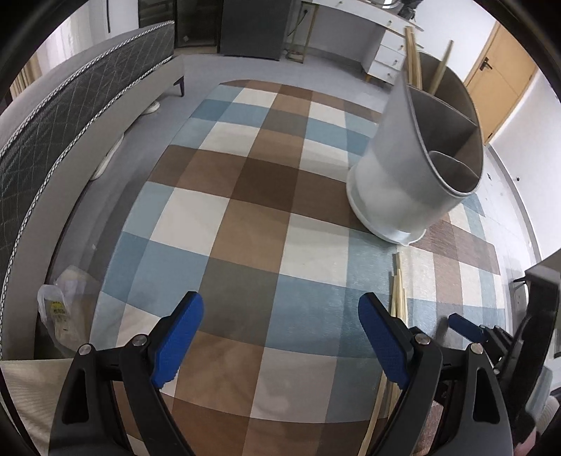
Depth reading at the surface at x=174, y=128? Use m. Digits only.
0.729
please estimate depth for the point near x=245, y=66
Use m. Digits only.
1.105
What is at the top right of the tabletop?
A grey utensil holder
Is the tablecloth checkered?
Yes, it is
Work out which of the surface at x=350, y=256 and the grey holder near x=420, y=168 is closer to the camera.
grey holder near x=420, y=168
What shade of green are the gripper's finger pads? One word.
Blue
